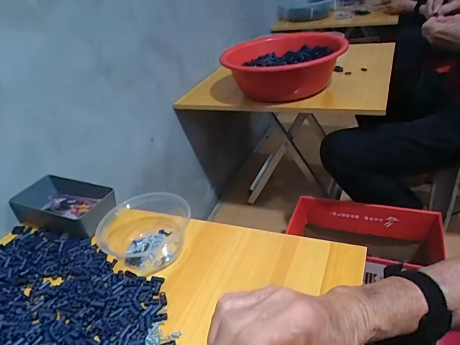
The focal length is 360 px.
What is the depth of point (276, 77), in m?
0.971
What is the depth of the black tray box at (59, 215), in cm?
64.2
